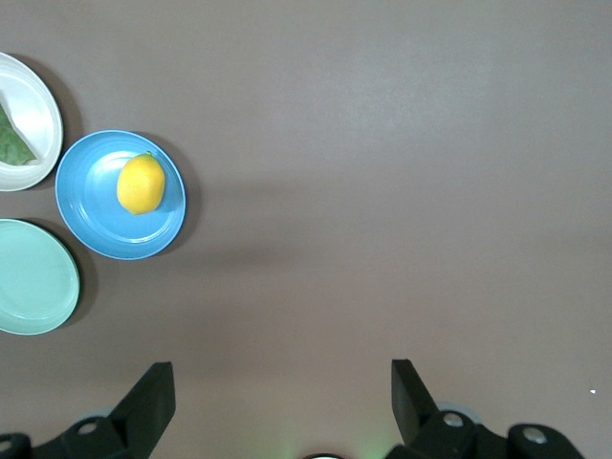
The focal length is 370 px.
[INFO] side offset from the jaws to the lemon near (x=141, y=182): left by 22.0cm
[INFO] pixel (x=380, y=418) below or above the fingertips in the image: below
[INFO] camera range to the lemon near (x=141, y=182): 51.6cm
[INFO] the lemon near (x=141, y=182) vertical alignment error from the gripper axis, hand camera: up by 8.7cm
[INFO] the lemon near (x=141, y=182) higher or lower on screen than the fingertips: higher
